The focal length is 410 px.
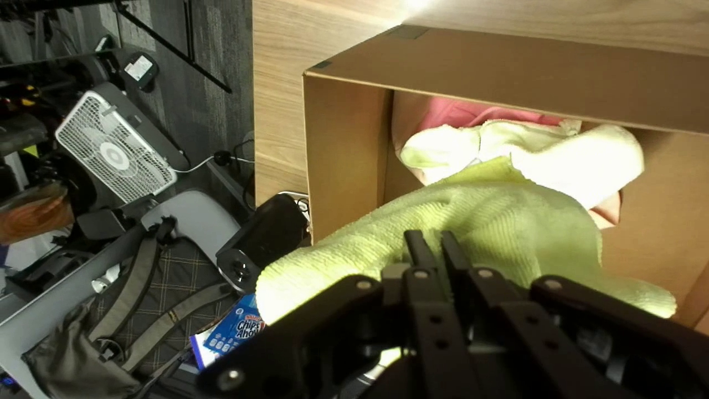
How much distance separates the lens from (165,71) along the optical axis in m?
1.776

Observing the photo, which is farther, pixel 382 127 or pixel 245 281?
pixel 245 281

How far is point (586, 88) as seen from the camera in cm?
32.6

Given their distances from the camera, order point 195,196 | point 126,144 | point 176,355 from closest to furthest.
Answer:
point 195,196
point 176,355
point 126,144

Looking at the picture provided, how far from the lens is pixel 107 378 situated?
132.0cm

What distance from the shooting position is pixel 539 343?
0.292 ft

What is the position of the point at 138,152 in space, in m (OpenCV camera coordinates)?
(-1.041, -0.235, 1.939)

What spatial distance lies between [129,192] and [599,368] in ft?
7.982

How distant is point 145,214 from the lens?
1.397 m

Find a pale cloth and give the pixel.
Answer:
(576, 160)

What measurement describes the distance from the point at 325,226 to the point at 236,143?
146.4 centimetres

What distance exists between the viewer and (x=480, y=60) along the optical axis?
0.398m

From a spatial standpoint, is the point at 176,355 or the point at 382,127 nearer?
the point at 382,127

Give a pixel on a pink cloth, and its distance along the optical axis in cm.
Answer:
(471, 113), 53.3 cm

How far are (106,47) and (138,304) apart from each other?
4.106 ft

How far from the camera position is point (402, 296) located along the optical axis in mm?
122

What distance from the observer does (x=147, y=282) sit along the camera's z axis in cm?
132.2

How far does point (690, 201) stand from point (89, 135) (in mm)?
2282

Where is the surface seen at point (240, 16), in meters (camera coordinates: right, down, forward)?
(-0.426, -0.678, 1.489)
